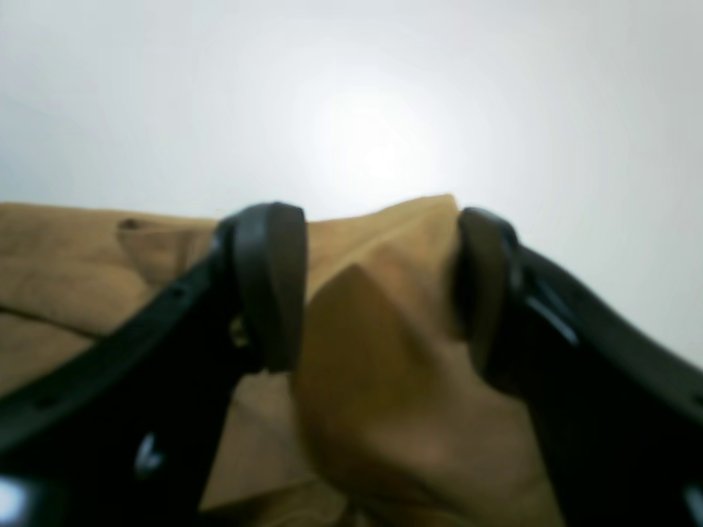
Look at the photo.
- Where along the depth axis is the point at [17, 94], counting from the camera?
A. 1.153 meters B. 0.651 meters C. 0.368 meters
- C. 0.368 meters
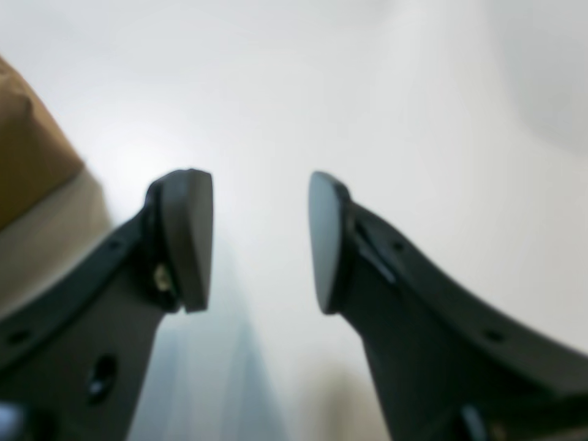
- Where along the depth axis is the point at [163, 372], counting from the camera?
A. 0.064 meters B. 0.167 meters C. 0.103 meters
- B. 0.167 meters
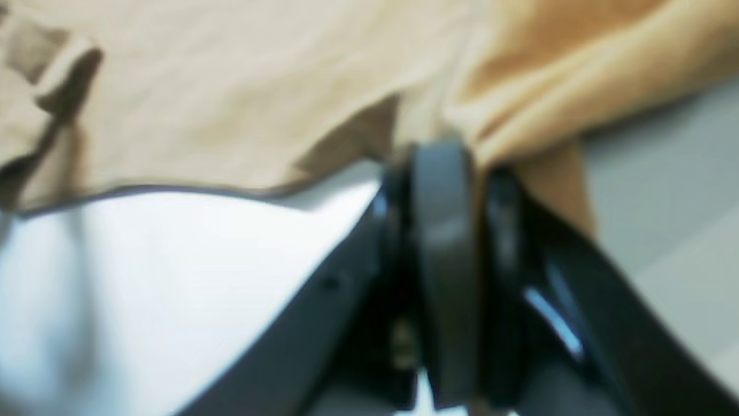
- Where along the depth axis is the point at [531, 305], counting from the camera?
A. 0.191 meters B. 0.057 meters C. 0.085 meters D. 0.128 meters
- C. 0.085 meters
